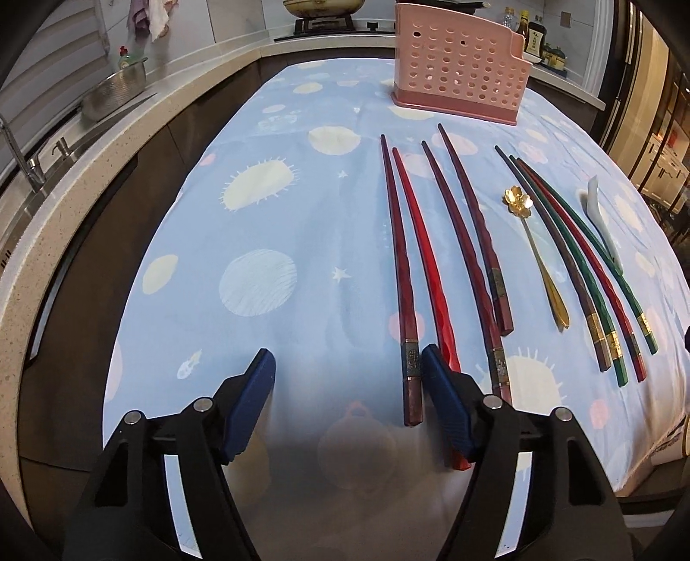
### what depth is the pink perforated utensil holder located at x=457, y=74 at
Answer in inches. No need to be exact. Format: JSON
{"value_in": 9}

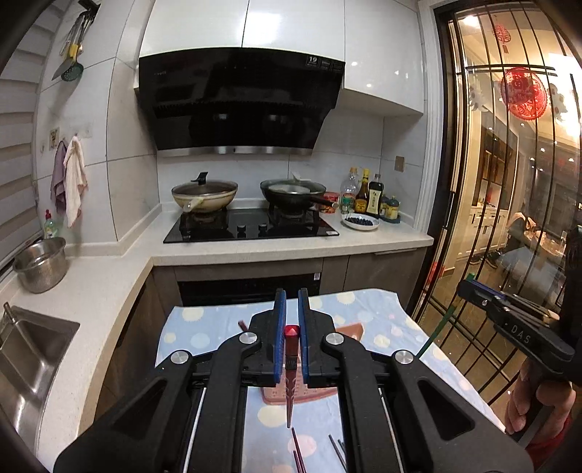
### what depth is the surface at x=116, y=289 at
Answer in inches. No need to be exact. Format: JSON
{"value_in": 20}

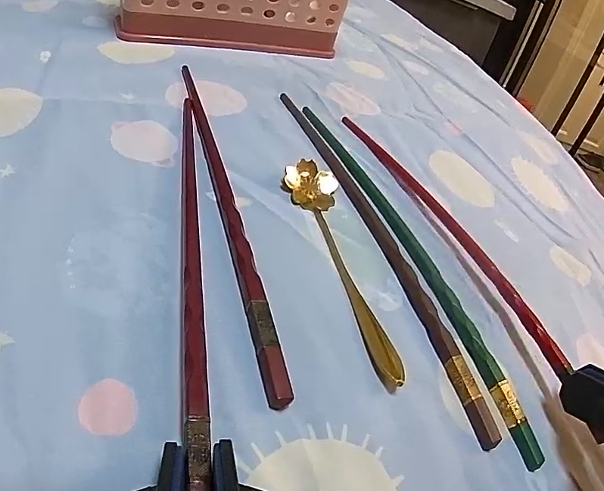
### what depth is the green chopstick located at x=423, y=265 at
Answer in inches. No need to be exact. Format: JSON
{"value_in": 9}

